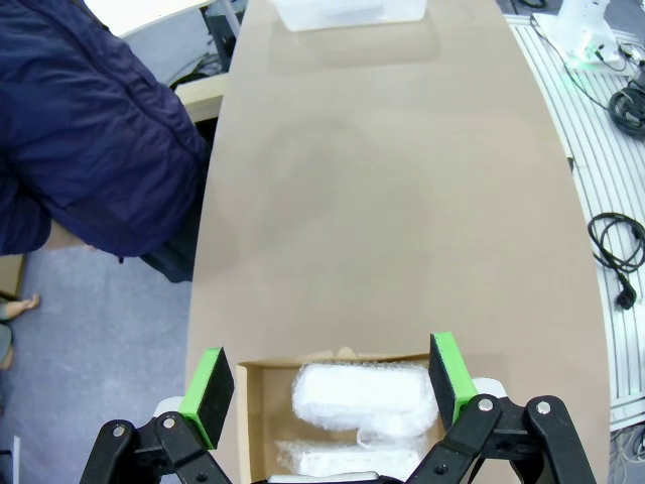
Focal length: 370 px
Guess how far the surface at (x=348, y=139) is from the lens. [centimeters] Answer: 56.5 cm
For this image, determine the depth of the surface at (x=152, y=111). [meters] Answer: 0.564 m
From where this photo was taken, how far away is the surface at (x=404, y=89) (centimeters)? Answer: 58.5 cm
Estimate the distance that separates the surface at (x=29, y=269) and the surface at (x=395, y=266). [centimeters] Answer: 243.6 cm
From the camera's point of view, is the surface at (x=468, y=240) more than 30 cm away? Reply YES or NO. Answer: YES
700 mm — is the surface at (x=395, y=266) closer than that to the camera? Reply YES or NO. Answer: YES
